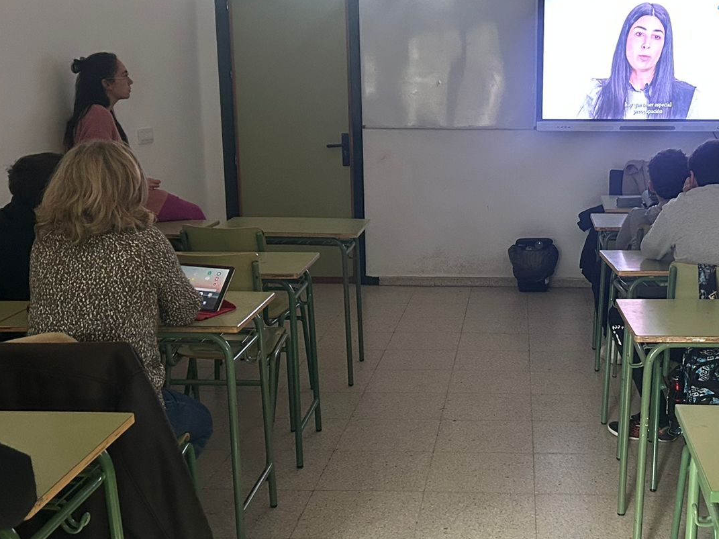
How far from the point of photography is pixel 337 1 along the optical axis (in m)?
6.62

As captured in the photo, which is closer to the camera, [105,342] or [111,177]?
[105,342]

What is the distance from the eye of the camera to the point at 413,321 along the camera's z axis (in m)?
5.69

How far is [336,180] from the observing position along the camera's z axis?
6.87 meters

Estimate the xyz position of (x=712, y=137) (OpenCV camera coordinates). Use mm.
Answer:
(2483, -938, 6216)

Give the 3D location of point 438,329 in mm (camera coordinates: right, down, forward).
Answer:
(482, 362, 5496)

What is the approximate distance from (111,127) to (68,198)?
210 cm

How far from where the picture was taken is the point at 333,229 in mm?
4507

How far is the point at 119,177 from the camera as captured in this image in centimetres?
256

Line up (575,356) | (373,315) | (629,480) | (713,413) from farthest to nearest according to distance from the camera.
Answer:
(373,315) > (575,356) > (629,480) > (713,413)

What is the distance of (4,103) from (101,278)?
203 cm

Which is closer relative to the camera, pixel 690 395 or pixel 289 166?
pixel 690 395

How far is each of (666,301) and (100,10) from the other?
11.8 ft

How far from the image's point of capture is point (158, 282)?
103 inches

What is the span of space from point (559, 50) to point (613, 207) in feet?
4.45

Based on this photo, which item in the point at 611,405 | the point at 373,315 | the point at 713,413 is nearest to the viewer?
the point at 713,413

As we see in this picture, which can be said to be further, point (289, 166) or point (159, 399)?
point (289, 166)

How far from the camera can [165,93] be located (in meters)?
6.14

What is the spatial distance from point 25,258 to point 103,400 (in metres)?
1.37

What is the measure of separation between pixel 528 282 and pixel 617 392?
230cm

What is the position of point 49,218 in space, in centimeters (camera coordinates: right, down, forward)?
(-82, -13, 260)

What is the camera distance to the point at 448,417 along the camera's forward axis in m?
3.91

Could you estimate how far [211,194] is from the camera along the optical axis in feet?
22.8
